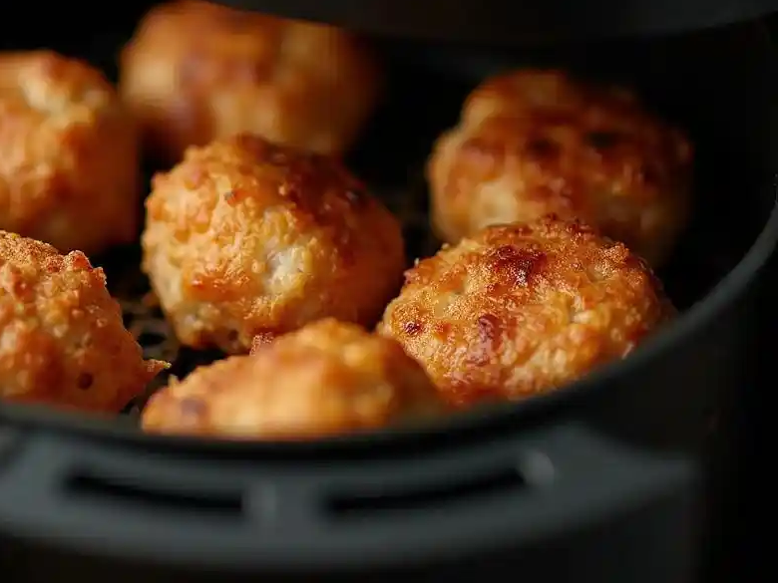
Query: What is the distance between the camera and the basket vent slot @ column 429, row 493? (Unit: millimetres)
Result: Depth: 393 millimeters.
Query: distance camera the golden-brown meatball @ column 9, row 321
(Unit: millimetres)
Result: Looks like 465 millimeters.
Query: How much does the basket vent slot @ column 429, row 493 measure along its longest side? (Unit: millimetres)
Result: Probably 29 millimeters.
